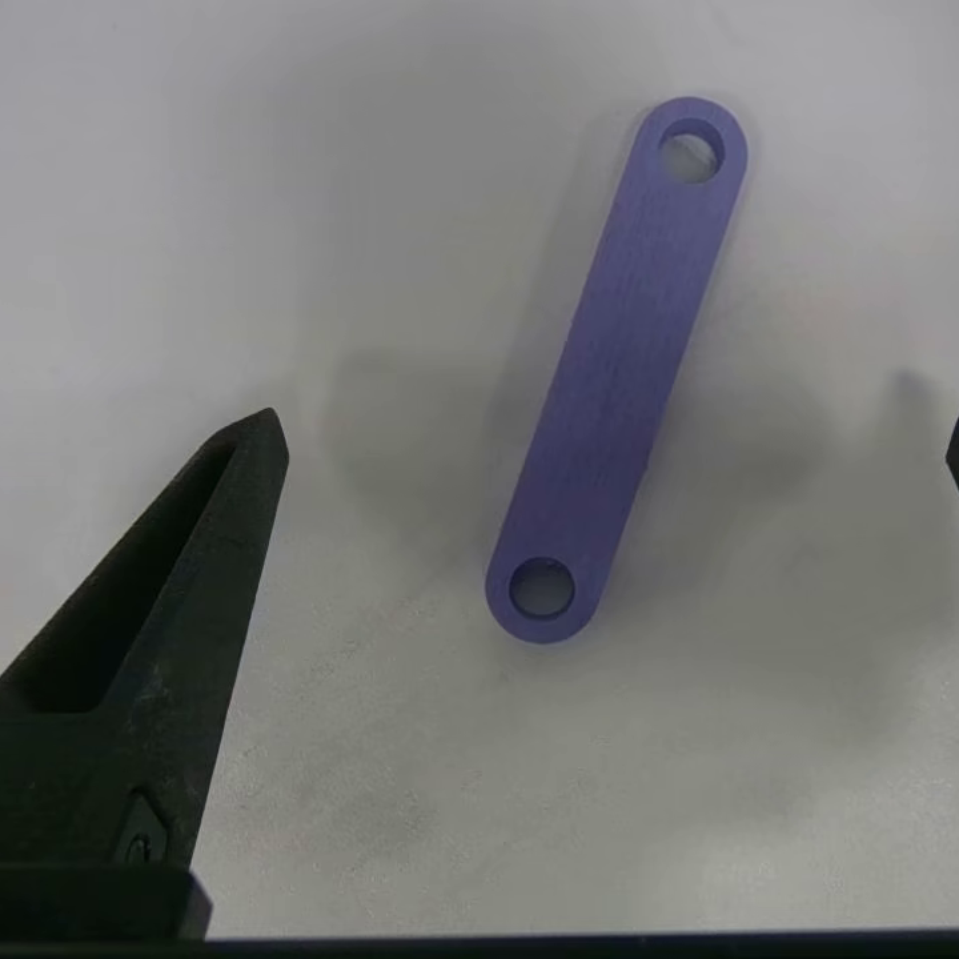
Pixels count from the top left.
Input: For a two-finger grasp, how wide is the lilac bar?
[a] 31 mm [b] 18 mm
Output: [b]
